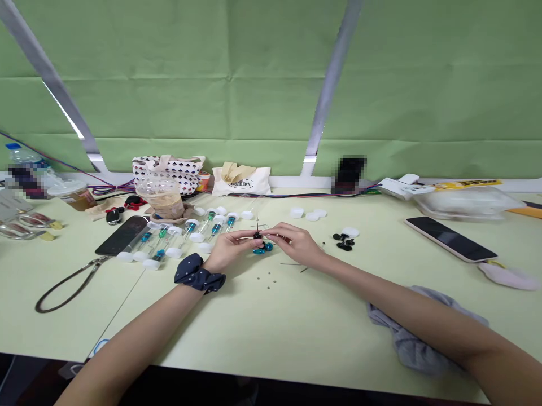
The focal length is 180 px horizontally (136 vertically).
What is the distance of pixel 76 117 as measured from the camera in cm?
51.5

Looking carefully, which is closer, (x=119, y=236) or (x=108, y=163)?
(x=119, y=236)

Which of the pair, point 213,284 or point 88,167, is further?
point 88,167

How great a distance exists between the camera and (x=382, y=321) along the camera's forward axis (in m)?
0.311

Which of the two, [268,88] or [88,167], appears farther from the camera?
[88,167]

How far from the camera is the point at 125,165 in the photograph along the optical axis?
576 mm

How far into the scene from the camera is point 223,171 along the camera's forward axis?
0.565m

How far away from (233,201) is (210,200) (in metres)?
0.077

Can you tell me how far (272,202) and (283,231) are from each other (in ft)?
0.840

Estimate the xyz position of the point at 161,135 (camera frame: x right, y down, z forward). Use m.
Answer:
(-0.346, -0.284, 0.524)

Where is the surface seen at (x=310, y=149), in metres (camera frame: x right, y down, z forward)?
(0.131, -0.241, 0.646)

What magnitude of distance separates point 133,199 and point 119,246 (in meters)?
0.232

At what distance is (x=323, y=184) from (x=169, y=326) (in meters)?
0.640

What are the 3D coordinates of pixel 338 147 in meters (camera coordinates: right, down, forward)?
(0.204, -0.227, 0.601)

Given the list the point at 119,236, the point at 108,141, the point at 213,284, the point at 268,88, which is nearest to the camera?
the point at 213,284

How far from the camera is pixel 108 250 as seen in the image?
0.372m

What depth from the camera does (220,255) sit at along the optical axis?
0.318 m

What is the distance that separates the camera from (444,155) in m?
0.631

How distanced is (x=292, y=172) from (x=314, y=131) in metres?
0.181

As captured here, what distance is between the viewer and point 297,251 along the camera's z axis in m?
0.324

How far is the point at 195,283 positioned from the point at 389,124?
0.658 meters

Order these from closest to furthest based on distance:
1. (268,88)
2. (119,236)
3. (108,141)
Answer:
(119,236)
(268,88)
(108,141)

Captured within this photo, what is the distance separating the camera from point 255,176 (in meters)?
0.600
